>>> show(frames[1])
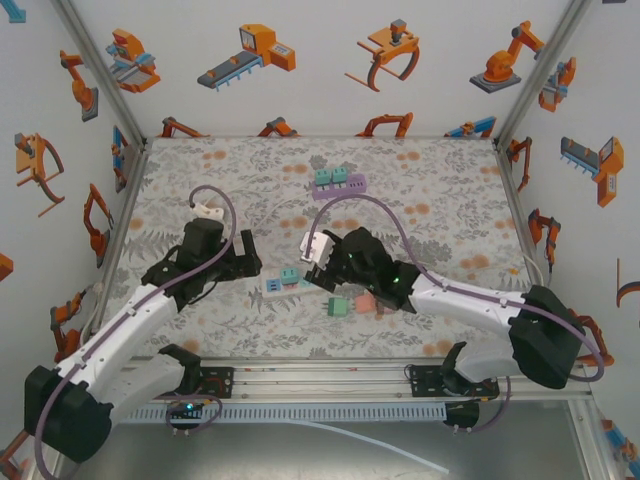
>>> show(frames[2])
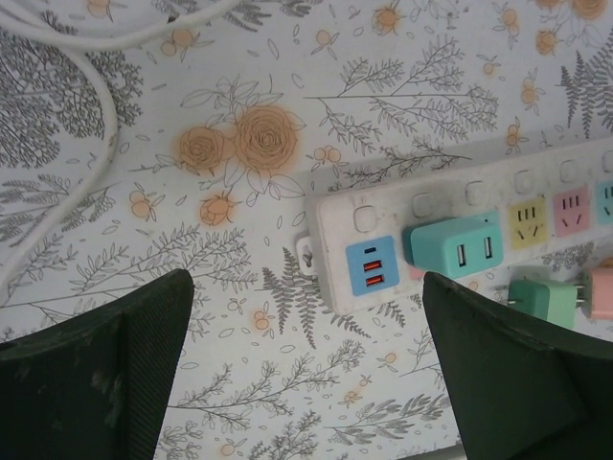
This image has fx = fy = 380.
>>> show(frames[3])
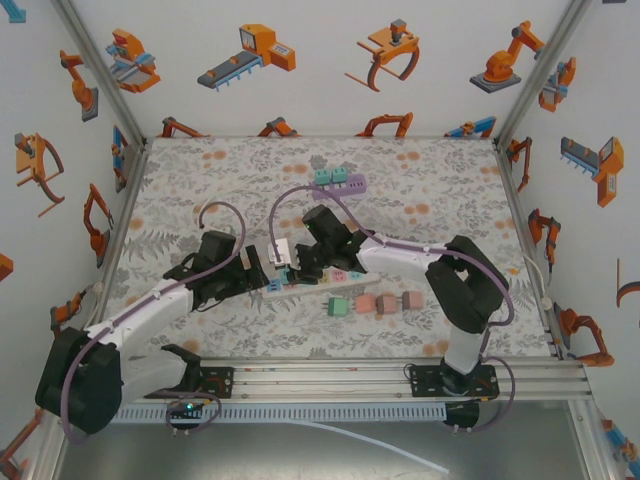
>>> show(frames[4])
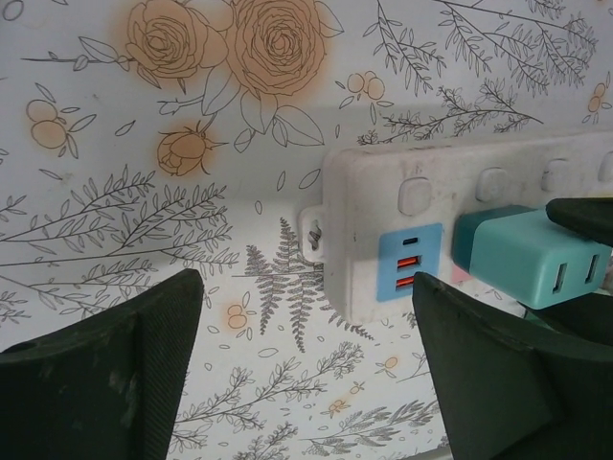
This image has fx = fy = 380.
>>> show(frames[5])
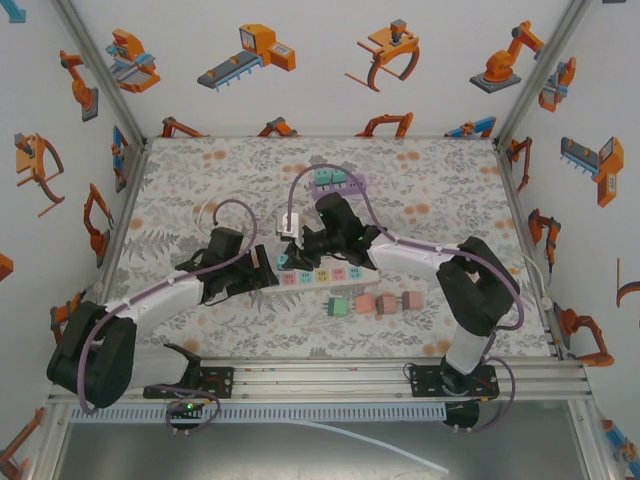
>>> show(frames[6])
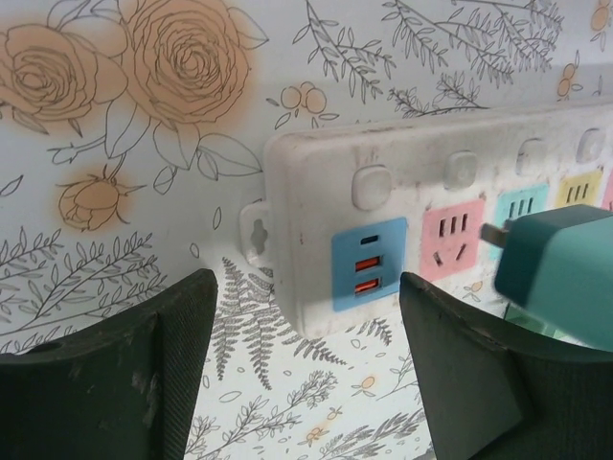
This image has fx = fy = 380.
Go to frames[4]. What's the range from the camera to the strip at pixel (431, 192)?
approx. 16.0 cm
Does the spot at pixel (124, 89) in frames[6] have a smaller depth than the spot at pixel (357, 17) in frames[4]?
yes
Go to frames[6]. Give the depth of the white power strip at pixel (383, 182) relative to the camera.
approx. 13.5 cm
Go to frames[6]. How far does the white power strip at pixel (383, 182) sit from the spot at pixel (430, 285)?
approx. 3.9 cm
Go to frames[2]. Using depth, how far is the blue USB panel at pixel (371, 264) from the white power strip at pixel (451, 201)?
approx. 7.0 cm
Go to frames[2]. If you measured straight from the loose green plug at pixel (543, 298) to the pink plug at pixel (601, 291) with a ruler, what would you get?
approx. 6.0 cm
